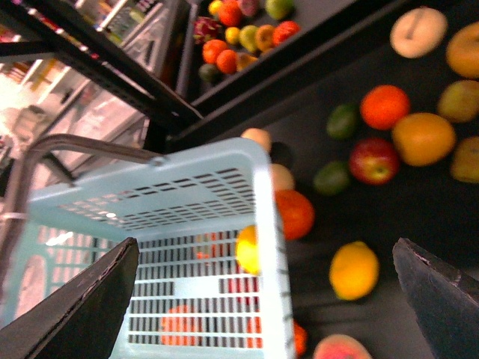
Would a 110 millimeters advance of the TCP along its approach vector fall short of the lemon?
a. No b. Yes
b. Yes
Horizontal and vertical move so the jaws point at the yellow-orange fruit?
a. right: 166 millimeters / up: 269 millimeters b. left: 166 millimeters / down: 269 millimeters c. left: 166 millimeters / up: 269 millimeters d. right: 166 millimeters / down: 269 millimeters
d. right: 166 millimeters / down: 269 millimeters
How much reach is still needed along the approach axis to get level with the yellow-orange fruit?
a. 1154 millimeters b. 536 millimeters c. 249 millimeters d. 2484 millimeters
c. 249 millimeters
